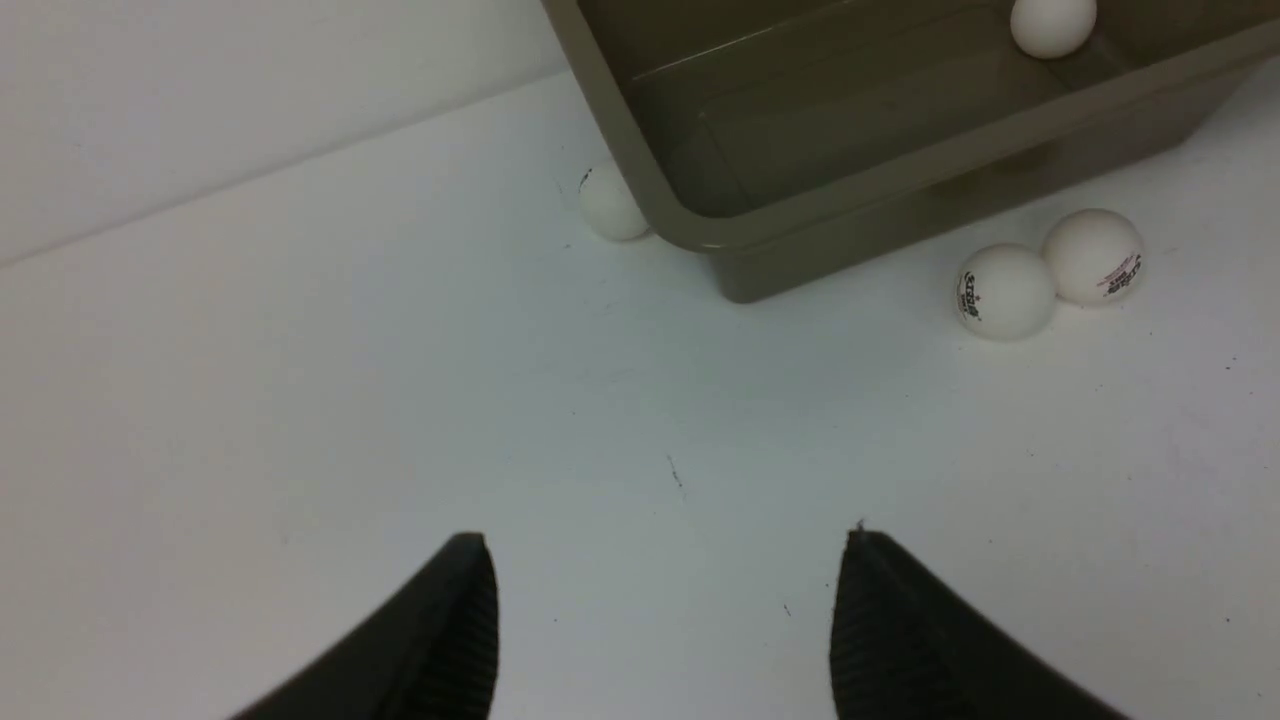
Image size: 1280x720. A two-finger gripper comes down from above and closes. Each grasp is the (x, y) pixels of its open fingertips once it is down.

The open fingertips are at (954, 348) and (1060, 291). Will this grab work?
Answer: Yes

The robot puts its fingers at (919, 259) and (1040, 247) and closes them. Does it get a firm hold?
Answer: No

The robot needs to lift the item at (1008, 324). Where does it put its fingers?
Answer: [[936, 327], [1064, 315]]

